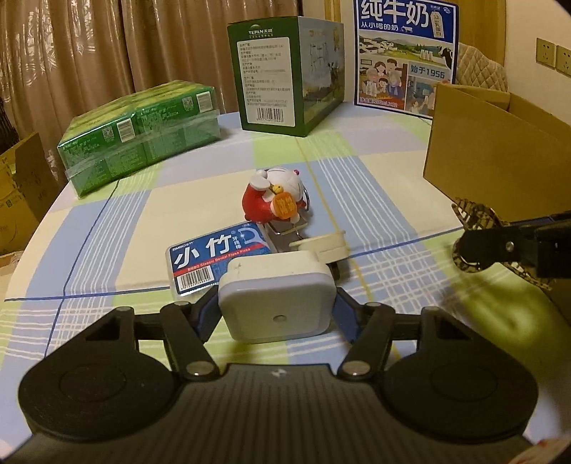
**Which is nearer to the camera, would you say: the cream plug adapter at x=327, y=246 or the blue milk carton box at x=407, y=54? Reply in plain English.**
I'd say the cream plug adapter.

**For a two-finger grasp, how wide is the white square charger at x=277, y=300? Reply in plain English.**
Best guess: 2.4 in.

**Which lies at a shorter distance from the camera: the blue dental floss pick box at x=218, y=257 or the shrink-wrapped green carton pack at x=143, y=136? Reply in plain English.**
The blue dental floss pick box, it seems.

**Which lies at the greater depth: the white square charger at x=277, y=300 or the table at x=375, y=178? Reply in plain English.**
The table is the farther one.

